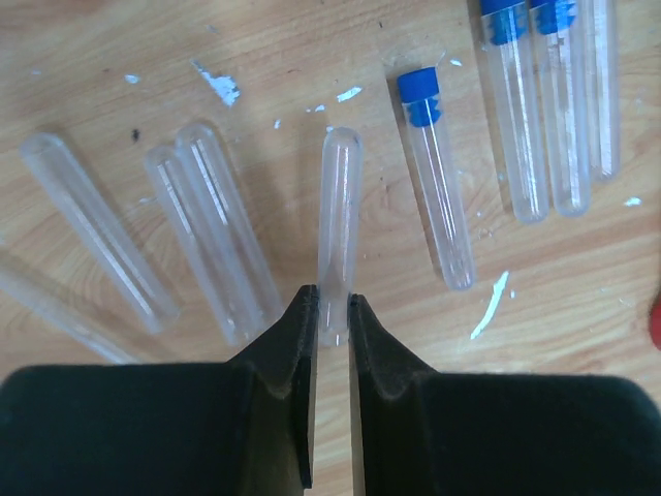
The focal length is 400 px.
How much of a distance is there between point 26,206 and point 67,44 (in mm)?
56

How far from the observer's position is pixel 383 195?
152mm

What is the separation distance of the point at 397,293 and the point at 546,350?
8.2 centimetres

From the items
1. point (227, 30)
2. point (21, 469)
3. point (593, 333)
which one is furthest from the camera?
point (593, 333)

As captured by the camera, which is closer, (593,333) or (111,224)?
(111,224)

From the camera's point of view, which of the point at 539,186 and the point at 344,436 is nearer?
the point at 539,186

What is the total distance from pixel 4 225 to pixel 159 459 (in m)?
0.154

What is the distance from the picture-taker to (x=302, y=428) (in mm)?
82

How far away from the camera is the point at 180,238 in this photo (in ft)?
0.487

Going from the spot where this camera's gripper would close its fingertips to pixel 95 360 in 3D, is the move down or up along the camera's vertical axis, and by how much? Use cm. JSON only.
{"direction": "down", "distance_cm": 2.6}

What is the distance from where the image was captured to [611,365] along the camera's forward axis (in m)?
0.196

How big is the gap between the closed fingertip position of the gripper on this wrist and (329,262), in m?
0.015

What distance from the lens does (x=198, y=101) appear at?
0.133 metres

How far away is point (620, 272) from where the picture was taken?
177 mm

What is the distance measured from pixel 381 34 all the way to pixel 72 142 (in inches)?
4.27

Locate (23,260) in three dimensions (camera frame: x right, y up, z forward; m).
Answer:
(-0.114, -0.003, 0.145)

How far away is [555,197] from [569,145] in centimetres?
2.1

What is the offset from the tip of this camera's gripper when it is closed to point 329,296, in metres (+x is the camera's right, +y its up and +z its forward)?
(-0.002, 0.002, 0.004)

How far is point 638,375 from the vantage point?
201 millimetres

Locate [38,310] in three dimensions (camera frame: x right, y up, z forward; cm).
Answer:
(-11.4, -2.3, 15.3)

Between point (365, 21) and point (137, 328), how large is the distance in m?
0.141

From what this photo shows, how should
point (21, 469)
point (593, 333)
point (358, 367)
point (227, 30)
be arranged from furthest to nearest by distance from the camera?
point (593, 333) > point (227, 30) > point (358, 367) > point (21, 469)

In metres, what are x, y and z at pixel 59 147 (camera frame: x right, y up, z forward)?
(-0.092, 0.035, 0.133)

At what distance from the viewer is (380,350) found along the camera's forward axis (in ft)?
0.299

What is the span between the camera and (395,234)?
0.518 ft

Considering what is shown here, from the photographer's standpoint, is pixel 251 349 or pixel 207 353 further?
pixel 207 353

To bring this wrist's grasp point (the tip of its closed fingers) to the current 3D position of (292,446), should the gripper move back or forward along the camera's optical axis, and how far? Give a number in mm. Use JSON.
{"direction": "back", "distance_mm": 81}
